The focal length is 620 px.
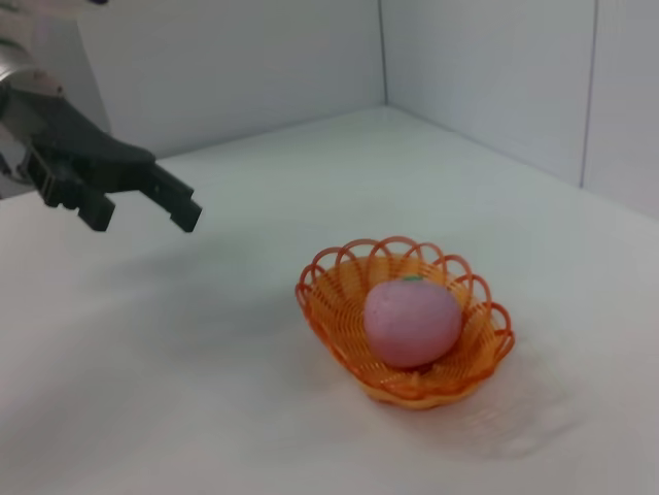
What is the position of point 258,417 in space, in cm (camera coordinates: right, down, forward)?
(-4.9, 10.6, 39.5)

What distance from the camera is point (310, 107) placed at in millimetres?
901

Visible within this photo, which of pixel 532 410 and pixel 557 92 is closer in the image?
pixel 532 410

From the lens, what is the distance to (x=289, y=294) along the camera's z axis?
516mm

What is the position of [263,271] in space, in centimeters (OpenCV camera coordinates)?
(-6.5, 2.0, 55.3)

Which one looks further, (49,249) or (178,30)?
(178,30)

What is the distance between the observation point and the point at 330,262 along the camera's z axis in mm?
551

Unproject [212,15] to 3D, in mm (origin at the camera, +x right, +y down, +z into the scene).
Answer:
(-157, -296, 798)

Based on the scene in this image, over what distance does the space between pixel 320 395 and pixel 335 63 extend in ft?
1.953

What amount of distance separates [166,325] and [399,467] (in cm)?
23.4

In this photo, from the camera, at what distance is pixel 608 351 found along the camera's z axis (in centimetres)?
41.1

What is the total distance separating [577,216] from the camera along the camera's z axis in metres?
0.573

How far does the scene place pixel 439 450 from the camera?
356mm

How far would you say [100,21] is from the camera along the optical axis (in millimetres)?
764

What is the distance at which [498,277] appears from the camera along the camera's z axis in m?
0.500

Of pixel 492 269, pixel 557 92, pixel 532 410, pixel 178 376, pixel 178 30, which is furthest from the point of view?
pixel 178 30

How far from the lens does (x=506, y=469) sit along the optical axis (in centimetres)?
33.9

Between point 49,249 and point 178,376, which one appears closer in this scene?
point 178,376

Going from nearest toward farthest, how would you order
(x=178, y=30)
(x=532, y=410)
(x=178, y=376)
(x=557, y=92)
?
(x=532, y=410)
(x=178, y=376)
(x=557, y=92)
(x=178, y=30)

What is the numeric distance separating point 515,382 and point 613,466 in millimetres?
78

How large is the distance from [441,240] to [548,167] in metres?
0.177

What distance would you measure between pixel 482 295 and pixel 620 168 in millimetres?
202

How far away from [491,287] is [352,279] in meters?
0.109
